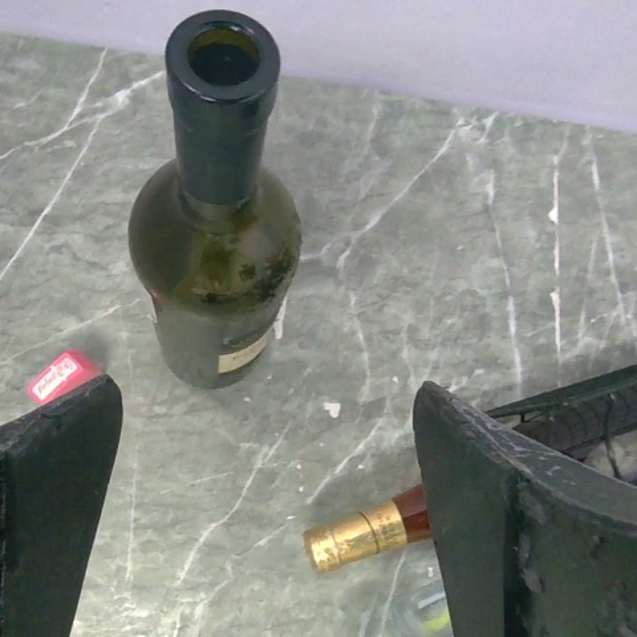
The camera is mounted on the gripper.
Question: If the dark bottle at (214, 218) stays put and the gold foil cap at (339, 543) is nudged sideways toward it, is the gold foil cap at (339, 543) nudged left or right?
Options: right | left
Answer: left

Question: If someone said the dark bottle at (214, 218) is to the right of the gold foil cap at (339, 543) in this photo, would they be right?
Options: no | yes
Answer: no

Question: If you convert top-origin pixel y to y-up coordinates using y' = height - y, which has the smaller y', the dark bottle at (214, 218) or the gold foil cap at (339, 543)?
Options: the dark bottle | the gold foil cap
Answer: the gold foil cap

